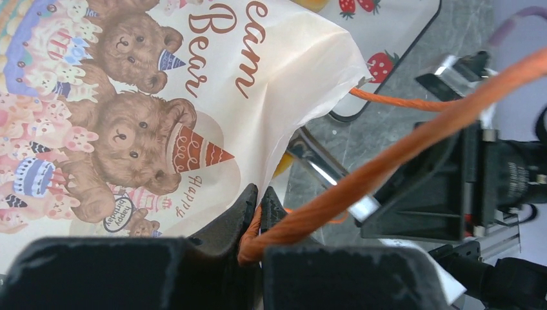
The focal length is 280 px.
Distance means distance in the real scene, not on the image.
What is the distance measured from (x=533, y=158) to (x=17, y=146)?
0.416m

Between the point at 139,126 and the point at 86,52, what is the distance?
0.072m

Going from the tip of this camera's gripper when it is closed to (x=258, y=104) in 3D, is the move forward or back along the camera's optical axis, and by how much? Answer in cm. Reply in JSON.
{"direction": "forward", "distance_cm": 3.5}

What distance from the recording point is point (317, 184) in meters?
0.381

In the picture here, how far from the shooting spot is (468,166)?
21.9 cm

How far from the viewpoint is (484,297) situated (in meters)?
0.440

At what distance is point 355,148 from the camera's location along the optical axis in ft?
1.364

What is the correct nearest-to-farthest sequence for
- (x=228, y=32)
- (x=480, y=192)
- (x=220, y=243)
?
(x=220, y=243)
(x=228, y=32)
(x=480, y=192)

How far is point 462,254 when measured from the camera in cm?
52.7

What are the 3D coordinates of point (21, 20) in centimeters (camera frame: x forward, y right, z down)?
(22.4, -20.4, -11.0)

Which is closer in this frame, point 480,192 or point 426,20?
point 480,192

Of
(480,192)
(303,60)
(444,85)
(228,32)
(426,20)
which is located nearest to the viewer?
(303,60)

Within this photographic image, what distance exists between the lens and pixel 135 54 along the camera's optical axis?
0.732 feet

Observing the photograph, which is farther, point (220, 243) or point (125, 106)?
point (125, 106)

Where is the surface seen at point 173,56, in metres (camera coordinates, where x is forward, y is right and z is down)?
(0.221, -0.079, -0.080)

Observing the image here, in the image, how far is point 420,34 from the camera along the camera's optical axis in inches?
18.69

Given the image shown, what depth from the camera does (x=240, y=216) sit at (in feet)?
0.325

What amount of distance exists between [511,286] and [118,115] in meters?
0.561

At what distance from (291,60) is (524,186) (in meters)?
0.217

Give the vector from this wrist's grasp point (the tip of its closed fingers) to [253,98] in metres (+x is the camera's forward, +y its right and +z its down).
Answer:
(0.040, -0.007, -0.057)

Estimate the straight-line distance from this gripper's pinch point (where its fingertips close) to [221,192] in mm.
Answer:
70

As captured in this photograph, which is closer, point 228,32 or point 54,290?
point 54,290

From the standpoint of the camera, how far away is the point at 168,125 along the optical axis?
0.740 ft

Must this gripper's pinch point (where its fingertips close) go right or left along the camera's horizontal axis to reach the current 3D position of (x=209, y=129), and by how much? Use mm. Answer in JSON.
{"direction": "left", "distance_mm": 42}

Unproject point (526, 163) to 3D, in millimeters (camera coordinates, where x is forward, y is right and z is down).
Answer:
(226, 208, 6)

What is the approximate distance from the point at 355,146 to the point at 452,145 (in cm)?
19.6
